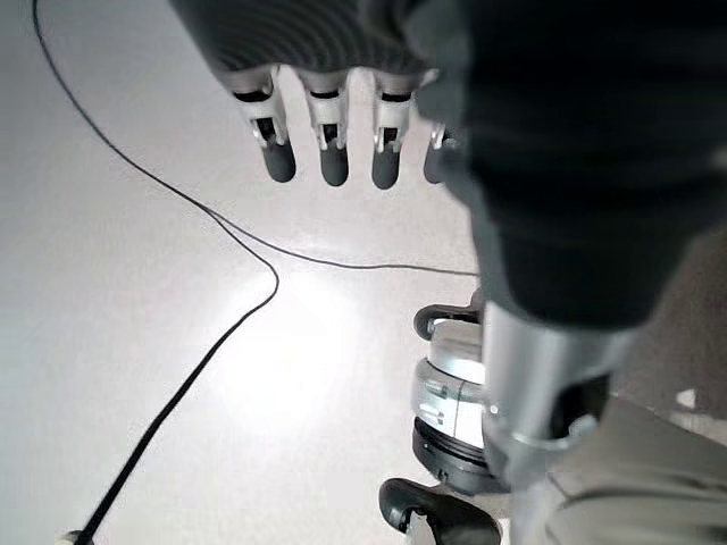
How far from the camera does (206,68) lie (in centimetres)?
76.4

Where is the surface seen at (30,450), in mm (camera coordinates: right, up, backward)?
(-727, -348, -788)

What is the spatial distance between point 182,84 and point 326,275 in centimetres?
53.3

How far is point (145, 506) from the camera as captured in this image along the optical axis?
2.364 feet

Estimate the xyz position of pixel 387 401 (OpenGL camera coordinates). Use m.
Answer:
(0.057, -0.188, -0.621)

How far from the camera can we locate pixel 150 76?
0.79 meters

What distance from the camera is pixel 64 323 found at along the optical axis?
79.1 centimetres

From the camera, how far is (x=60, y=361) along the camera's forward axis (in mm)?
786

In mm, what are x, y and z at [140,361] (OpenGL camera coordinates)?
(-453, -139, -743)

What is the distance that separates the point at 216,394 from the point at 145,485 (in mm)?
248

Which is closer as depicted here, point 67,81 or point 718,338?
point 718,338

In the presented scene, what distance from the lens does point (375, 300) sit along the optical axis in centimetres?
64.8

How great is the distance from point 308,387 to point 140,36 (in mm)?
868

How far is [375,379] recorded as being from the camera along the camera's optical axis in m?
0.63

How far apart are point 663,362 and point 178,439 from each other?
0.88 m

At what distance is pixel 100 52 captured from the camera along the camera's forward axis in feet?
2.72

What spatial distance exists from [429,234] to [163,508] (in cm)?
75.9

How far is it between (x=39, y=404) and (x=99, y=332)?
0.738ft

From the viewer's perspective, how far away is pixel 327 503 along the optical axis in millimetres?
635

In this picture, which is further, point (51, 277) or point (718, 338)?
point (51, 277)
